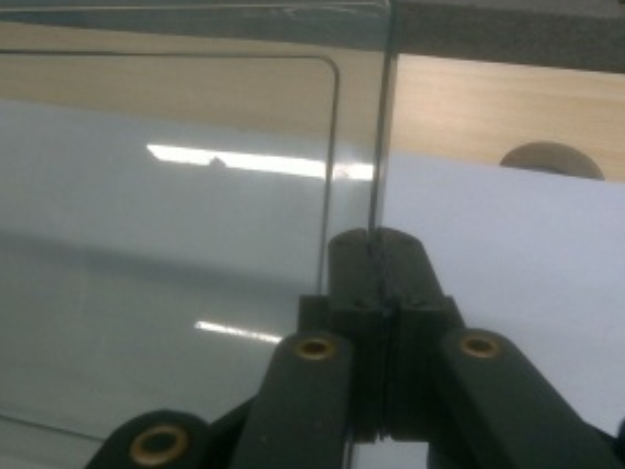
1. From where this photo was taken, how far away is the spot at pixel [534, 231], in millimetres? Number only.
196
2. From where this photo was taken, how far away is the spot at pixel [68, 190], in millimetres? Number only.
240
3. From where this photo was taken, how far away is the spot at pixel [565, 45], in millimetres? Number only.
1239
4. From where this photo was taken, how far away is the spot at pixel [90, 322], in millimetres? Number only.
193
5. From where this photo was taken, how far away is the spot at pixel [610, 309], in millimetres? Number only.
175
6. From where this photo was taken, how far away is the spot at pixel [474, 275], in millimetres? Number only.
190
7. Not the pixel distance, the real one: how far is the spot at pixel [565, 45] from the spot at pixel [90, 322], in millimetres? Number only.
1389
